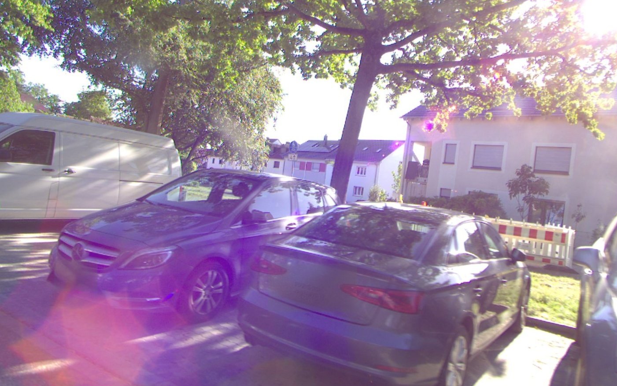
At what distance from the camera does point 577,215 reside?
883 inches

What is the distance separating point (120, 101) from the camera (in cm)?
3866

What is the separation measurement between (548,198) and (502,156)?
143 inches

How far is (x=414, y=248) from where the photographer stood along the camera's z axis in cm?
316

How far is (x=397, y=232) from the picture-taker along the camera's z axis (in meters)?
3.29

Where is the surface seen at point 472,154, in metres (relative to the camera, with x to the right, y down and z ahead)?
(10.35, -2.31, 26.82)

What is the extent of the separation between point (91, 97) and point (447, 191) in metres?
27.6

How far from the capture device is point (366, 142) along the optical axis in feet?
206

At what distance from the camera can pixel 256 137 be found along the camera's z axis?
101ft

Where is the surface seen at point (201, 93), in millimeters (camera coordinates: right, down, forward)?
(-5900, -5325, 24568)

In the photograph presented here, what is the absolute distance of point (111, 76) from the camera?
21.4 m

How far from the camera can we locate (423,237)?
3.34 metres

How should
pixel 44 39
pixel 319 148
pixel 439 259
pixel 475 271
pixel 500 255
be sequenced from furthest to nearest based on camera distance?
pixel 319 148
pixel 44 39
pixel 500 255
pixel 475 271
pixel 439 259

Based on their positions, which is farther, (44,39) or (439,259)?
(44,39)

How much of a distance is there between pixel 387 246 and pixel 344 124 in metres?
6.91

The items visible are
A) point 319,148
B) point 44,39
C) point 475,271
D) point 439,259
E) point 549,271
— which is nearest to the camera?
point 439,259

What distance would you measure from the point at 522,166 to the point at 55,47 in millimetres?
24874

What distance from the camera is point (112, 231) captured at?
14.1 feet

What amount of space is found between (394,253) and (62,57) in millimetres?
25702

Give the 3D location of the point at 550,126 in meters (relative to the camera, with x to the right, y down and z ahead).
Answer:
(13.62, -3.59, 23.65)

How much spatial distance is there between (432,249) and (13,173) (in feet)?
24.3

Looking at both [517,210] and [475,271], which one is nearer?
[475,271]

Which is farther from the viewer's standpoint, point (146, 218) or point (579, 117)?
point (579, 117)
